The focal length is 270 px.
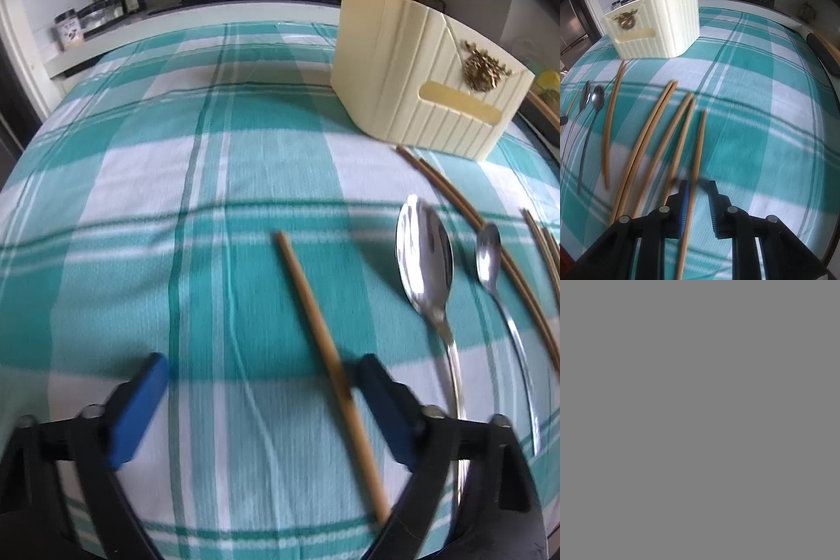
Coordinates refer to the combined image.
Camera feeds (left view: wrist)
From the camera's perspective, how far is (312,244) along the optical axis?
142 mm

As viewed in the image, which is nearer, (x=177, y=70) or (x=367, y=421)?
(x=367, y=421)

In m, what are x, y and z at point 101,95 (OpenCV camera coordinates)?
(-0.225, -0.243, 0.224)

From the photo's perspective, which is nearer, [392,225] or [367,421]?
[367,421]

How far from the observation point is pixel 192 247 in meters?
0.14

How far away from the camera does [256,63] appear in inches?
9.71

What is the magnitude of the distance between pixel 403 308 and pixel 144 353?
133 mm

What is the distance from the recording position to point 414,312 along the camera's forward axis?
13.0 cm

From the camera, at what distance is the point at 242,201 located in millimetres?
151

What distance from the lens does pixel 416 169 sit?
6.95 inches

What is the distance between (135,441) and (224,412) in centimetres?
4.5

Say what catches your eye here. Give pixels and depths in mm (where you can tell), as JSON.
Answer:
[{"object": "cream utensil holder", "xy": [428, 82]}, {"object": "single wooden chopstick", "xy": [319, 336], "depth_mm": 122}]

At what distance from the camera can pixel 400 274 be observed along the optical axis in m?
0.13

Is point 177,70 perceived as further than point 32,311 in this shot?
Yes

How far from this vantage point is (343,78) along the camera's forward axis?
0.19 m

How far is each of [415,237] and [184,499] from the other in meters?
0.17

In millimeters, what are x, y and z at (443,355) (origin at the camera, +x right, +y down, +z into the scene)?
(89, 40, 120)

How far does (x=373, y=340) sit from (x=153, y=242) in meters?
0.13
